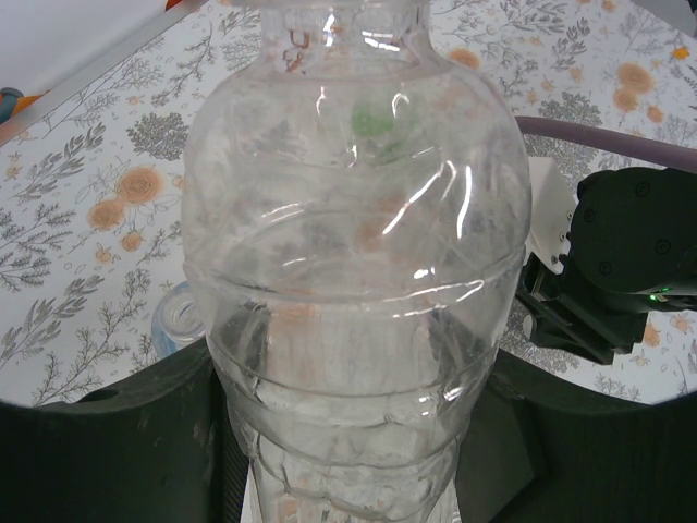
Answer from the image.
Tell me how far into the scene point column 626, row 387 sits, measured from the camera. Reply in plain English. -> About 15.4 in.
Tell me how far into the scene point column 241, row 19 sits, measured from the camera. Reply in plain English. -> About 19.5 in.
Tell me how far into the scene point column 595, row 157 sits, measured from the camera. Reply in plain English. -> About 18.8 in.
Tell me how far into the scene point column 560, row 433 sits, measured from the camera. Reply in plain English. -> About 2.3 in.
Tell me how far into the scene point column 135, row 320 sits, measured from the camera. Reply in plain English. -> About 14.5 in.
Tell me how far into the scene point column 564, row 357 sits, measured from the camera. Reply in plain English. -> About 15.6 in.
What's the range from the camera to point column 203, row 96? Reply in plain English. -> 17.8 in, roughly.
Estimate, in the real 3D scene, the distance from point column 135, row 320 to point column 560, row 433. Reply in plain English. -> My estimate is 14.8 in.
